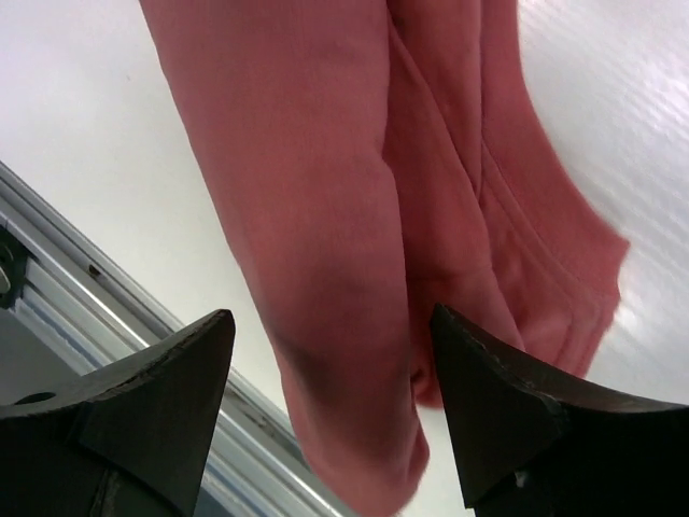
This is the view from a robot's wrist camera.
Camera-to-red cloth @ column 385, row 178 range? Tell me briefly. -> The depth is 12.5cm.
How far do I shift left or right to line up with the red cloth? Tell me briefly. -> For the red cloth: 1.7cm right.
